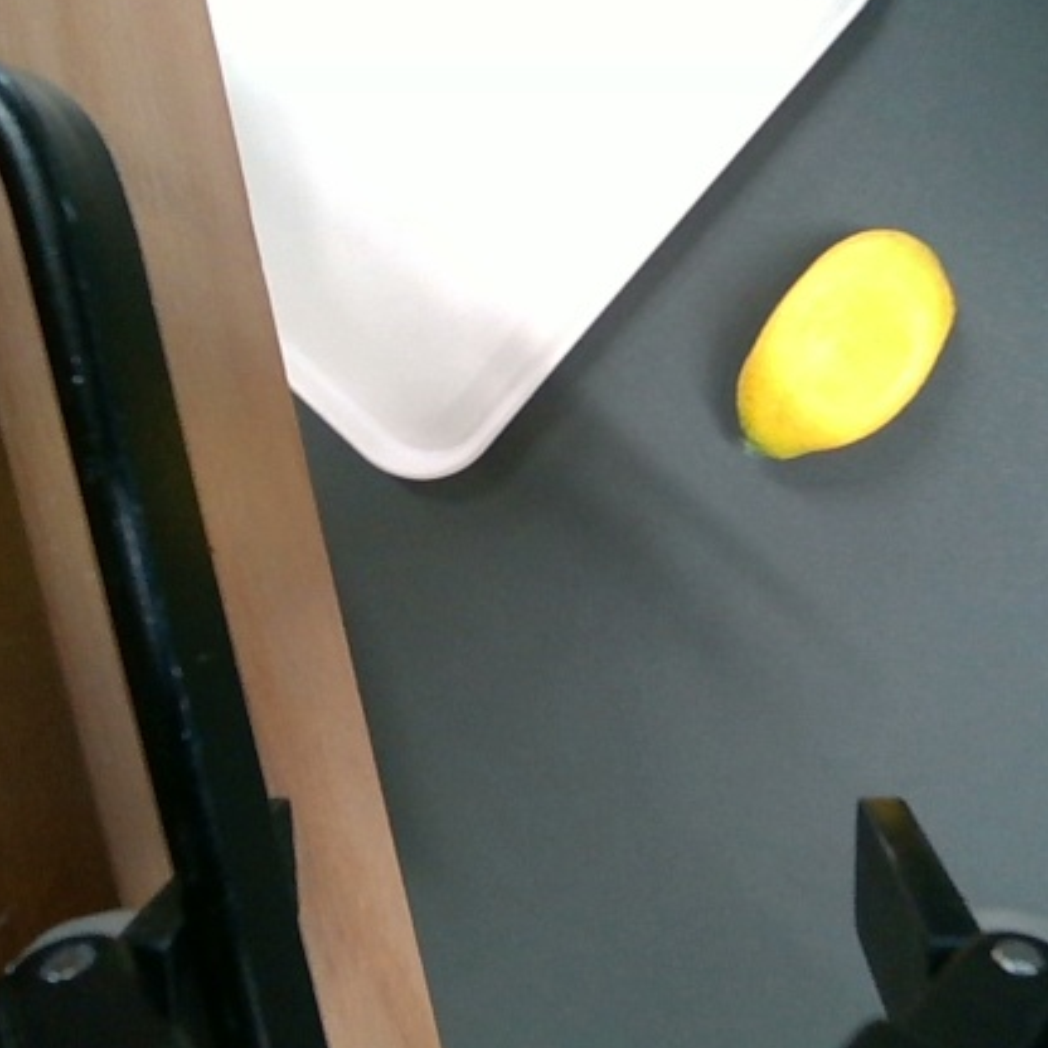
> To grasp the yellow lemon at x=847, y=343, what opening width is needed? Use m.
I'd estimate 0.054 m.
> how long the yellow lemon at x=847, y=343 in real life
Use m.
Best guess, 0.088 m.
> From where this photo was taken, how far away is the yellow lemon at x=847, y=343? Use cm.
Depth: 31.5 cm.
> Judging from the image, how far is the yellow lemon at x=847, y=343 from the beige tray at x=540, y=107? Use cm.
Roughly 14.6 cm.
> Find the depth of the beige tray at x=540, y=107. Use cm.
Depth: 35.8 cm.
